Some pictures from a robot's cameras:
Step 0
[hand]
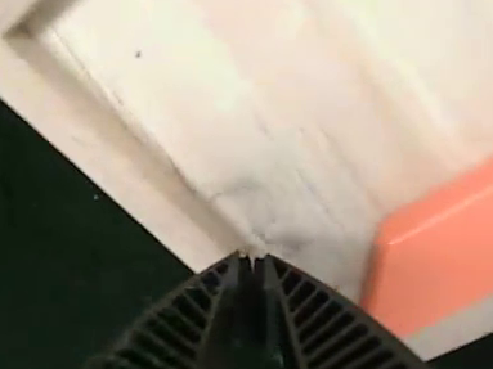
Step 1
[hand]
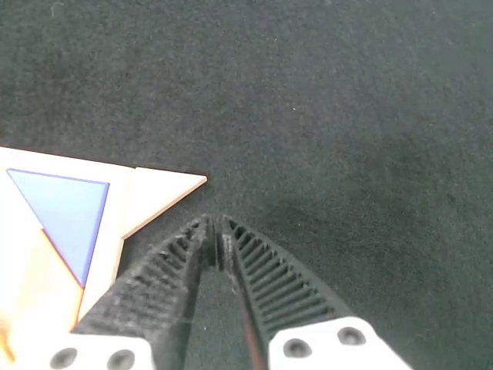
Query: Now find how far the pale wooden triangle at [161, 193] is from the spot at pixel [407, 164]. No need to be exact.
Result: roughly 14 cm
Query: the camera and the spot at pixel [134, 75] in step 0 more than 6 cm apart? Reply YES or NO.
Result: YES
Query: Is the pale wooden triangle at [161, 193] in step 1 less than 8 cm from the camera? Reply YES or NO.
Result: NO
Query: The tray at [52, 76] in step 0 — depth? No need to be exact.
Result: 12 cm or so.
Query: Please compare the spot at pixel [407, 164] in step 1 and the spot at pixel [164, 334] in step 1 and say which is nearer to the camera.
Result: The spot at pixel [164, 334] in step 1 sits closer.
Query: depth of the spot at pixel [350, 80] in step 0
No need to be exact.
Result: Its depth is about 12 cm.
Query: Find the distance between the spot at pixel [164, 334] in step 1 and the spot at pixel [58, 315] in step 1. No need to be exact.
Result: Estimated: 10 cm.
